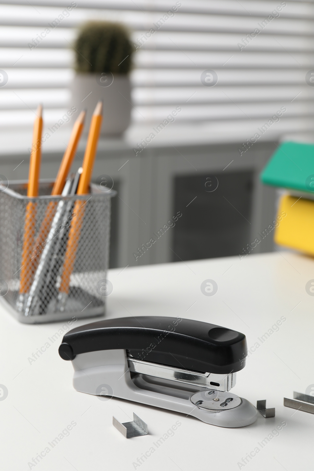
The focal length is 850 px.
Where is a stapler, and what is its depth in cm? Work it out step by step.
Location: (163, 365)
Edge pixels: (61, 343), (255, 408)
Size in the image = √((255 − 61)² + (408 − 343)²) = 205 px
Physical size ≈ 13.4 cm
Distance = focal length × physical size / size in the image = 850 × 13.4 / 205 = 55.6 cm
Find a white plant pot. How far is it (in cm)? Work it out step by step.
Location: (109, 98)
Edge pixels: (74, 76), (129, 124)
Size in the image = √((129 − 74)² + (124 − 76)²) = 73 px
Physical size ≈ 12.2 cm
Distance = focal length × physical size / size in the image = 850 × 12.2 / 73 = 142.1 cm
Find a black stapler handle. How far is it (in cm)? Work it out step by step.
Location: (162, 343)
Edge pixels: (66, 334), (246, 350)
Size in the image = √((246 − 66)² + (350 − 334)²) = 181 px
Physical size ≈ 11.8 cm
Distance = focal length × physical size / size in the image = 850 × 11.8 / 181 = 55.4 cm
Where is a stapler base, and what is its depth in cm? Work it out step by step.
Location: (158, 390)
Edge pixels: (73, 366), (255, 418)
Size in the image = √((255 − 73)² + (418 − 366)²) = 189 px
Physical size ≈ 12.6 cm
Distance = focal length × physical size / size in the image = 850 × 12.6 / 189 = 56.7 cm
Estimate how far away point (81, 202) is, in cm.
70.6
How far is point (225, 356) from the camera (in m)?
0.535
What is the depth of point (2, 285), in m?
0.740
